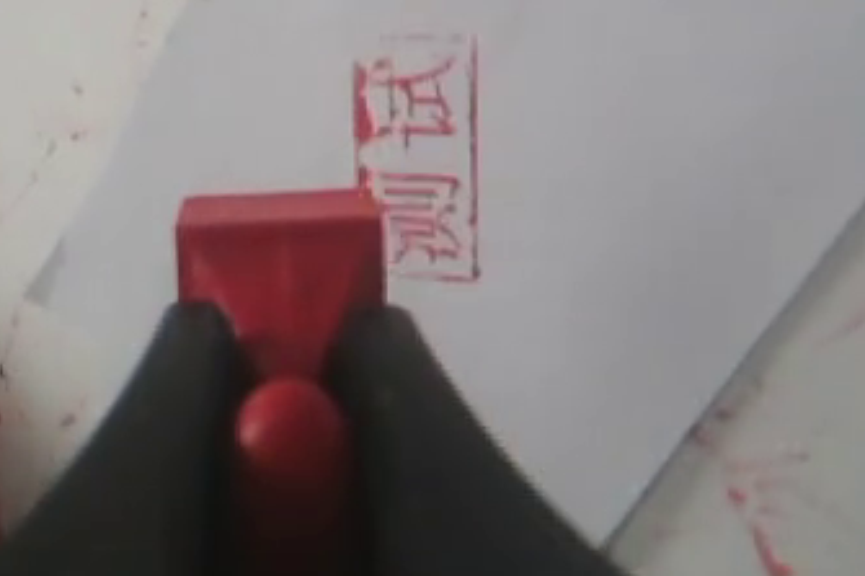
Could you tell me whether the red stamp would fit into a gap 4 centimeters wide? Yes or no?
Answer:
Yes
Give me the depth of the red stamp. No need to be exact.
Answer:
Roughly 20 centimeters
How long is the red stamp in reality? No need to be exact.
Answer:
Roughly 4 centimeters
